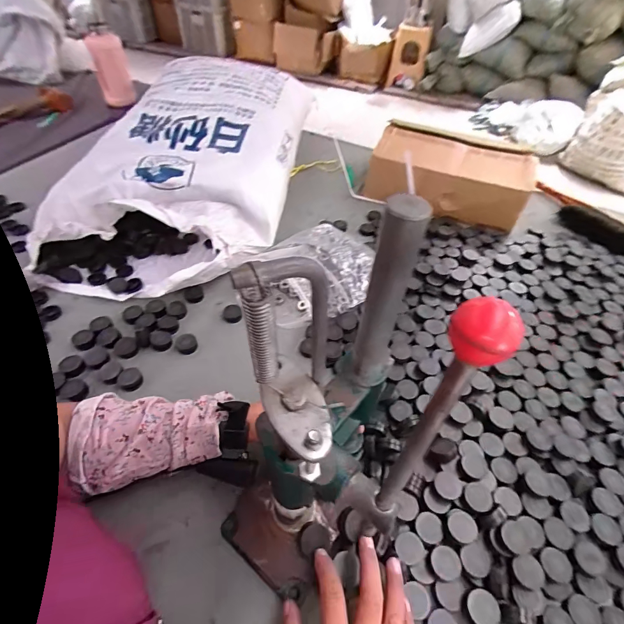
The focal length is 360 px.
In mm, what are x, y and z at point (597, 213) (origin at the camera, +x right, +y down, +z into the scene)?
(676, -233, 842)

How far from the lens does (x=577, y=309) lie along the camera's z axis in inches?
25.25

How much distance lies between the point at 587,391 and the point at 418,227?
520 mm

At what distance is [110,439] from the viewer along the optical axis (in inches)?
15.28

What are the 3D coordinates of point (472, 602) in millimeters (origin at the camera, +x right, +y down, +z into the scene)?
(169, 306, 374)

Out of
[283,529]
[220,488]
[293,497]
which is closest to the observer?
[293,497]

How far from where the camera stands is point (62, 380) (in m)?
0.53

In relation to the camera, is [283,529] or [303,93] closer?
[283,529]

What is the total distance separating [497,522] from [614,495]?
0.18 metres

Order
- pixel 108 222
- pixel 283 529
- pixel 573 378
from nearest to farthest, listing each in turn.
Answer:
pixel 283 529 → pixel 573 378 → pixel 108 222

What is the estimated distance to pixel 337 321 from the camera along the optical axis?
2.060 ft

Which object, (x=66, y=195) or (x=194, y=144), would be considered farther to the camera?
(x=194, y=144)

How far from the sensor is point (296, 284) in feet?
2.21

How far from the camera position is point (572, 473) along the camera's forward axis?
46.0 cm

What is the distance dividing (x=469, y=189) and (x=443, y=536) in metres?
0.70

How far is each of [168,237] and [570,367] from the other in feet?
2.55

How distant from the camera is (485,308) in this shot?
0.594 ft

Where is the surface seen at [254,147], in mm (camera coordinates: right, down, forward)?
(-130, -374, 809)

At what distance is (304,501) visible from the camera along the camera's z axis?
337 mm

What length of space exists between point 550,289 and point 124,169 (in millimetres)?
896

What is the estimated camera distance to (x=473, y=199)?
2.679 ft

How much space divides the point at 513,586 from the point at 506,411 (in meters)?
0.21

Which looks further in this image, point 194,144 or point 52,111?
point 52,111
